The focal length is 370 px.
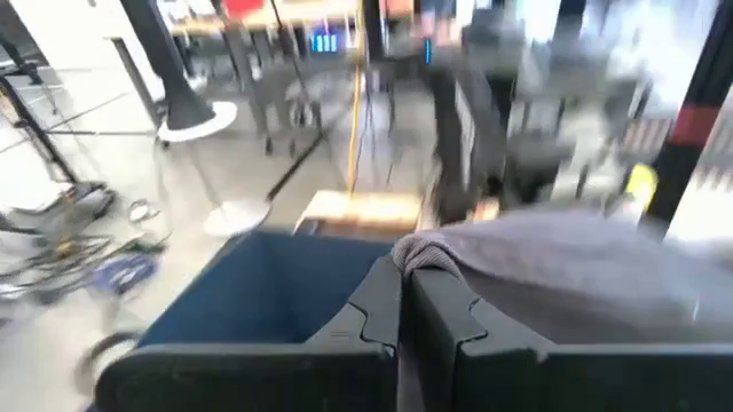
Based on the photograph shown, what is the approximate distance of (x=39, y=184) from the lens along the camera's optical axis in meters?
2.588

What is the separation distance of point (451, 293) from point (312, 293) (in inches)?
21.67

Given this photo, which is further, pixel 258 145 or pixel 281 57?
pixel 258 145

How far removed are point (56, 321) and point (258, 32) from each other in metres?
2.065

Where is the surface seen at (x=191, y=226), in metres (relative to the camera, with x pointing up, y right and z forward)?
(-0.103, -1.122, 2.334)

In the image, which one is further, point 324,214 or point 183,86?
point 183,86

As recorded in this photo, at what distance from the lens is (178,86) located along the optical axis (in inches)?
72.06

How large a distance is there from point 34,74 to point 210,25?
1023 millimetres

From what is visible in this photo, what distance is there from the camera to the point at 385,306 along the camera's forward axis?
0.072 meters

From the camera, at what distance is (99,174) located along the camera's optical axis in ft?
10.014

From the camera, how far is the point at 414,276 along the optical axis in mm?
88

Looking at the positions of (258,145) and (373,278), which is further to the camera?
(258,145)

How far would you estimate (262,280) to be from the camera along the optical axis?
0.575 meters

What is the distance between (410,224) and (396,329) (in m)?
0.848

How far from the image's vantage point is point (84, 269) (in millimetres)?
2098

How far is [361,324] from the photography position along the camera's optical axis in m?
0.065

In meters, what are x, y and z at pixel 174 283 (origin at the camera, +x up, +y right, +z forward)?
(-0.387, -1.023, 1.936)
